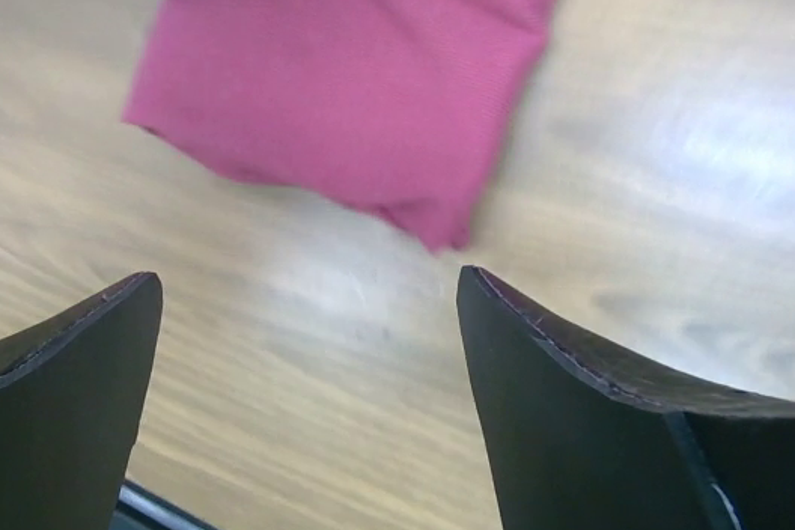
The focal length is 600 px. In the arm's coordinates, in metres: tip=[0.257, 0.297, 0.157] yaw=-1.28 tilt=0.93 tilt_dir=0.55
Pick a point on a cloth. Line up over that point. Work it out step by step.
Cloth: at (350, 30)
Where the gripper would land: (413, 251)
Error right in the picture ≈ -0.026 m
Error up in the picture ≈ 0.101 m
Picture right, in the arm's axes = (cos(yaw), sin(yaw)) = (cos(-1.28), sin(-1.28)) = (0.287, -0.958)
Picture up, in the arm's axes = (-sin(yaw), cos(yaw)) = (0.958, 0.287)
Move = error right · picture right + error up · picture up = -0.026 · (0.287, -0.958) + 0.101 · (0.958, 0.287) = (0.089, 0.054) m
Goal = tip + move = (0.257, 0.297) + (0.089, 0.054) = (0.346, 0.351) m
Distance to move = √(0.089² + 0.054²) = 0.104 m
Lined up already (within 0.02 m)? 0.104 ≥ 0.02, so no
